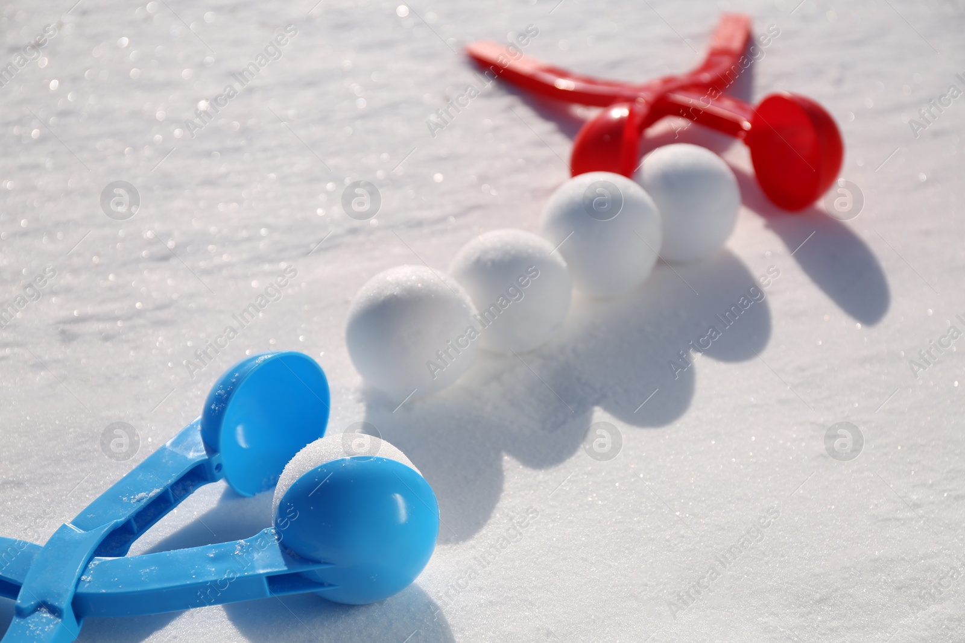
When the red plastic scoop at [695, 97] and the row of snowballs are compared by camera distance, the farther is the red plastic scoop.
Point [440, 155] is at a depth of 91.1cm.
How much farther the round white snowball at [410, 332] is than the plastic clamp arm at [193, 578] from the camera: 10.5cm.
